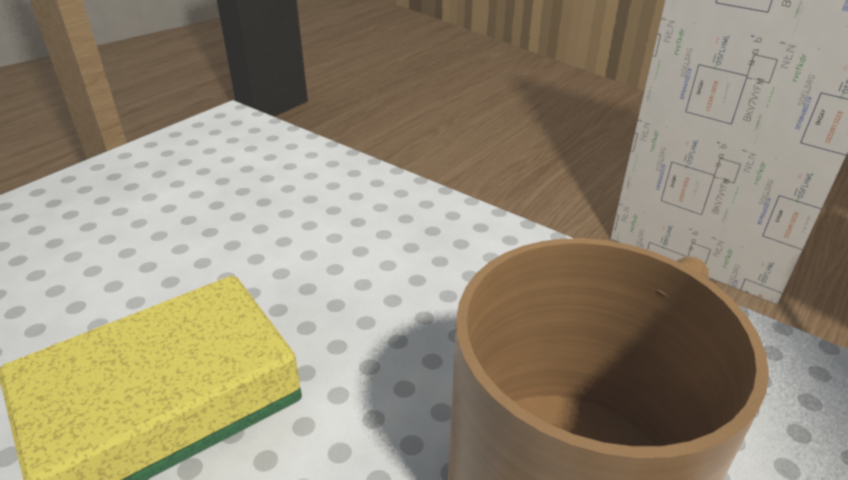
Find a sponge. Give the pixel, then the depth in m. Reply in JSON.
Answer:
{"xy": [149, 387], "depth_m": 0.227}

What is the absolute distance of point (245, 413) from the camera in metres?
0.240

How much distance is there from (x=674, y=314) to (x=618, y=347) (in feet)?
0.098

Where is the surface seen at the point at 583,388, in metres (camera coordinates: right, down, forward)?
(0.063, 0.059, 0.248)

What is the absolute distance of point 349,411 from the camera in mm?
252

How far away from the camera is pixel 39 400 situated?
0.729 ft

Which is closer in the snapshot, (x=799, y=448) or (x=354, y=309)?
(x=799, y=448)

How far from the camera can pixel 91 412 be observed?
21.8cm

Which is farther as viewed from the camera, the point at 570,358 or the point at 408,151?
the point at 408,151

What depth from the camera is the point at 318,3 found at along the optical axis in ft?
11.818

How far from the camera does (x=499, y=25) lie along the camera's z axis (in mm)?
3085

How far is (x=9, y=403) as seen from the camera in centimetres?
22.1

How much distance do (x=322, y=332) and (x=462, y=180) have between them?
1785 millimetres

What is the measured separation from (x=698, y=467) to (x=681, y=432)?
0.239 feet

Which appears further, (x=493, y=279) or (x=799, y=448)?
(x=799, y=448)

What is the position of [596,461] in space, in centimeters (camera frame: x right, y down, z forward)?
(4.0, 5.2, 14.6)

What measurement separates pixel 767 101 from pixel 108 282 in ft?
4.673

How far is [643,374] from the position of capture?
0.227m
